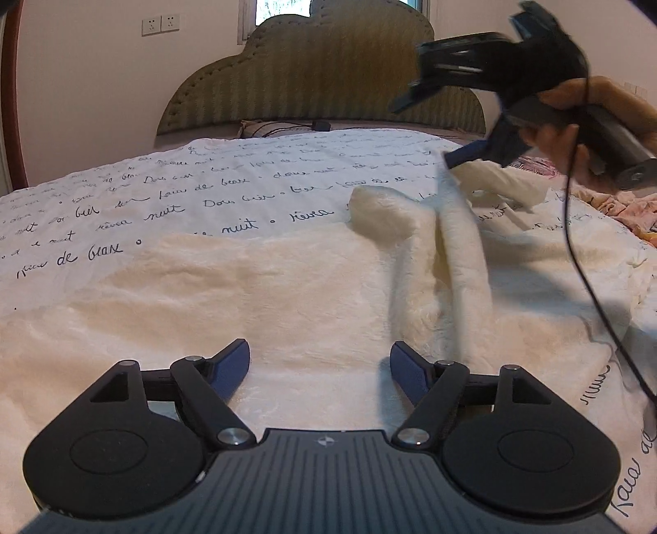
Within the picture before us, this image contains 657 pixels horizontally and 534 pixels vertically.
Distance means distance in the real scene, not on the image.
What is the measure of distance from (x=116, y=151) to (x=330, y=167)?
1230 millimetres

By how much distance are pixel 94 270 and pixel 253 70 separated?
4.397 ft

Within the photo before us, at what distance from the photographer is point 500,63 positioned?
0.517 feet

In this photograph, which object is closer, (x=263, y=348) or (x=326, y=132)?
(x=263, y=348)

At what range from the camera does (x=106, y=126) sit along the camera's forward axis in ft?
3.205

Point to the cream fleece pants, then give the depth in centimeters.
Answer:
[255, 296], 17.4 centimeters

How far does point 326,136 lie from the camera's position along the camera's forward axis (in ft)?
2.128

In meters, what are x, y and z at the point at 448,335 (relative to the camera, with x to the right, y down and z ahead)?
(0.063, 0.031, 0.146)

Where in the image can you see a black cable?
(570, 251)

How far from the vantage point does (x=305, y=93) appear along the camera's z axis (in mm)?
1296

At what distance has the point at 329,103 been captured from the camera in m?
1.377

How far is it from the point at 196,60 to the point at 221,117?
12.38 inches

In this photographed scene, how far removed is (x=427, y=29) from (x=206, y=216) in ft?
6.408

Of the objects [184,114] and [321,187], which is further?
[184,114]

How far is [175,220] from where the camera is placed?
0.248 meters

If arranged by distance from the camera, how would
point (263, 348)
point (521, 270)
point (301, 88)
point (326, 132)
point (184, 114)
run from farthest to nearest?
1. point (301, 88)
2. point (184, 114)
3. point (326, 132)
4. point (521, 270)
5. point (263, 348)

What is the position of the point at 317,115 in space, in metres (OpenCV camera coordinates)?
(-0.044, -0.803, 1.387)

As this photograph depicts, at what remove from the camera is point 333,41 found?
1193 mm

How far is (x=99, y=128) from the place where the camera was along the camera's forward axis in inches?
37.85
